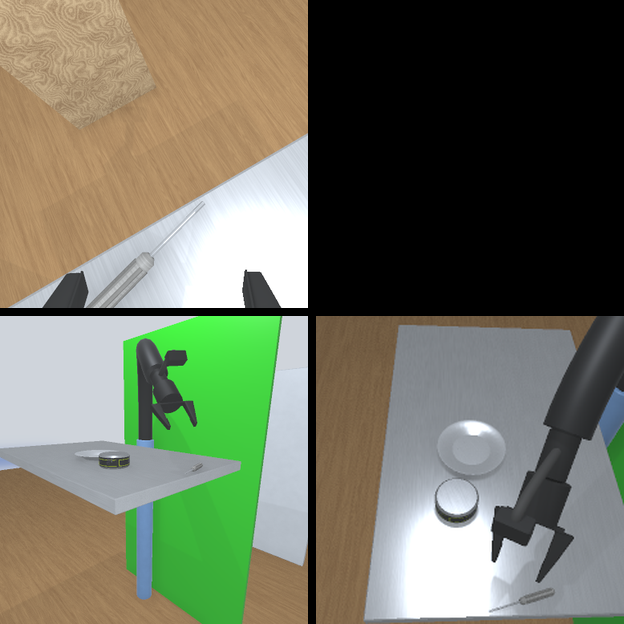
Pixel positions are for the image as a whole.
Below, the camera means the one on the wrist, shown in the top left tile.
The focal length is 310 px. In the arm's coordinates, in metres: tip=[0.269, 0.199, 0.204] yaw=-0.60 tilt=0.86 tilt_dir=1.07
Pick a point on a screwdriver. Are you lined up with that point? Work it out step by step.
Screwdriver: pixel (134, 272)
Going straight down, the gripper lands at: (193, 265)
Error right in the picture ≈ -0.041 m
Error up in the picture ≈ -0.002 m
Picture right, in the arm's axes = (cos(yaw), sin(yaw)) = (cos(-0.60), sin(-0.60)) = (0.825, -0.565)
Picture up, in the arm's axes = (-sin(yaw), cos(yaw)) = (0.565, 0.825)
Move = error right × picture right + error up × picture up = -0.041 × (0.825, -0.565) + (-0.002) × (0.565, 0.825) = (-0.035, 0.022) m
Goal = tip + move = (0.269, 0.199) + (-0.035, 0.022) = (0.234, 0.221) m
Distance to move = √((-0.035)² + 0.022²) = 0.041 m
Lined up (within 0.02 m)? 0.041 ≥ 0.02, so no
